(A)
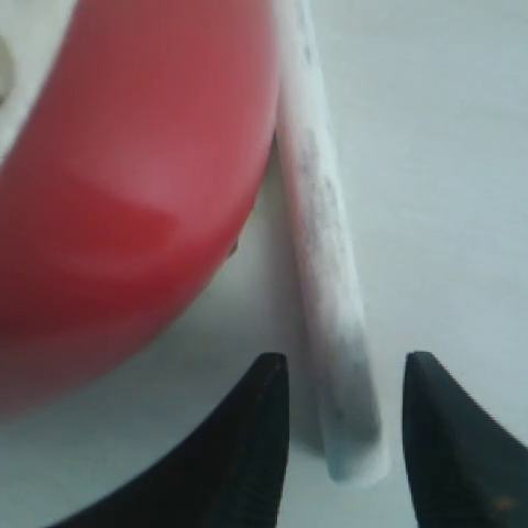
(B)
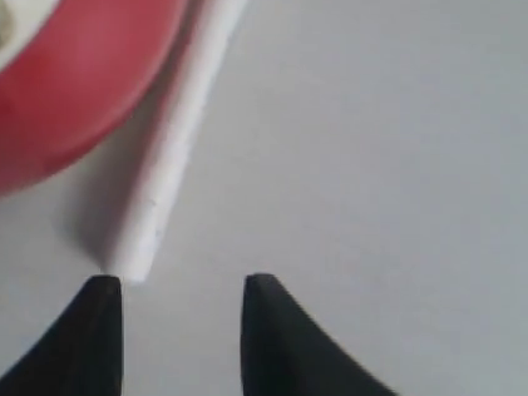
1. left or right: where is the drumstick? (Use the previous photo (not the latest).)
right
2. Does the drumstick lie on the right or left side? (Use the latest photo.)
left
